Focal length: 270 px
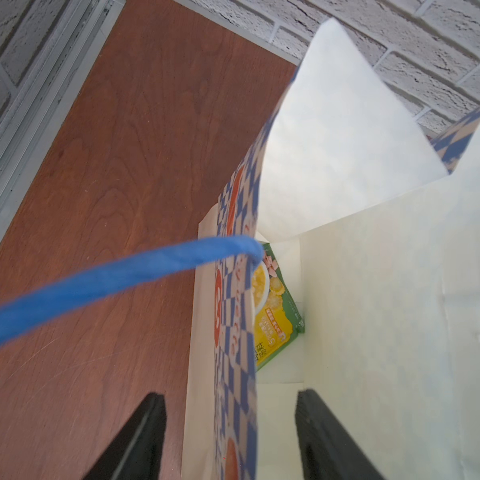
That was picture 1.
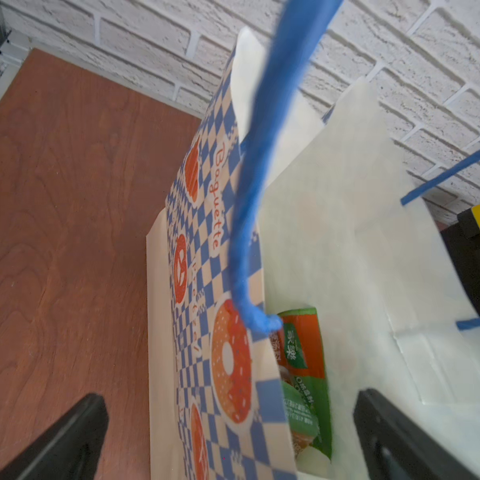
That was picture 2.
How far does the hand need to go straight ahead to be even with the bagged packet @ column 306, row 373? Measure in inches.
4.9 inches.
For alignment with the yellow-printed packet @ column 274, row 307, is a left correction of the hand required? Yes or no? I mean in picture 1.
No.
